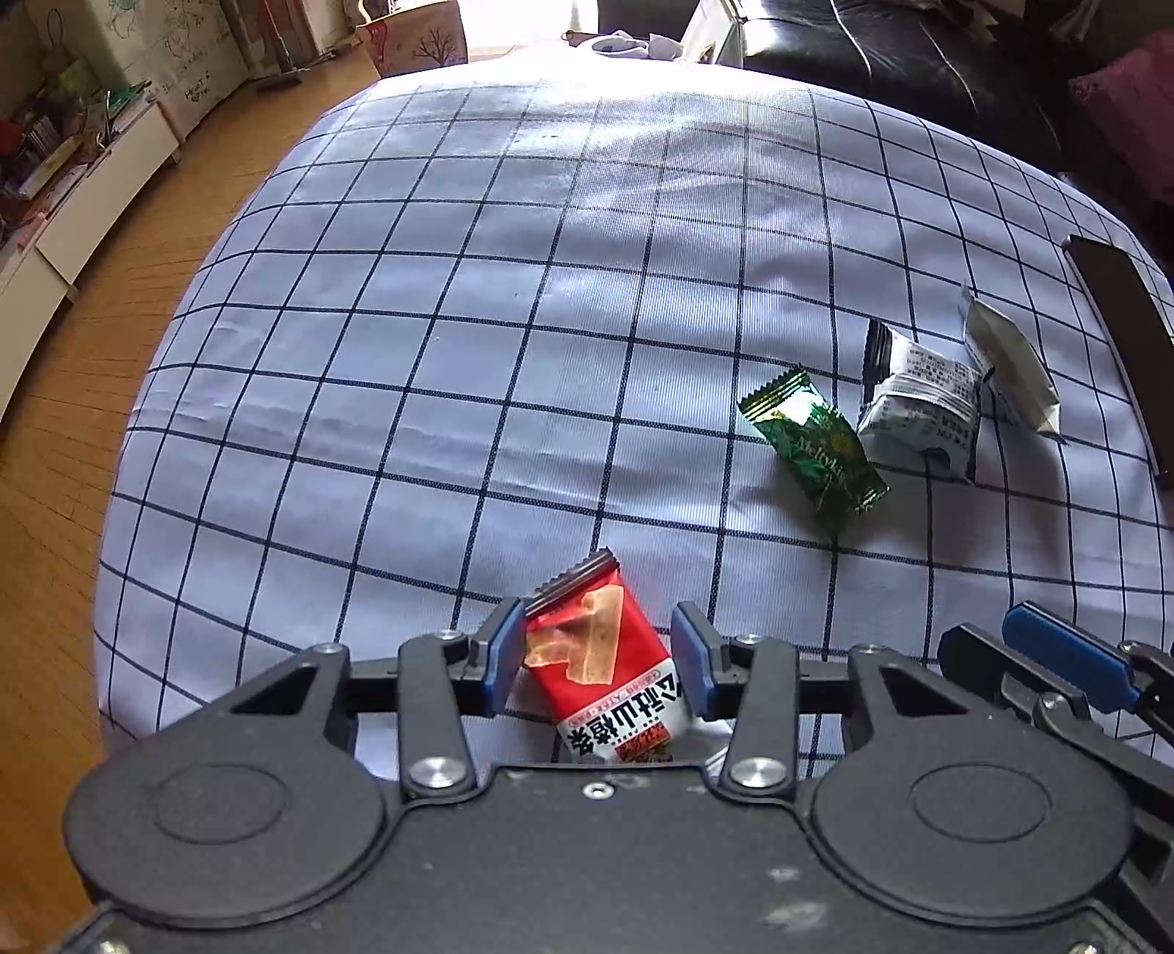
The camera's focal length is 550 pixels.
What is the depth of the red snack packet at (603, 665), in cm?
15.2
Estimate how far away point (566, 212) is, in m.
0.23
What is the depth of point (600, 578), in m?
0.15
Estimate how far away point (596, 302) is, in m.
0.22
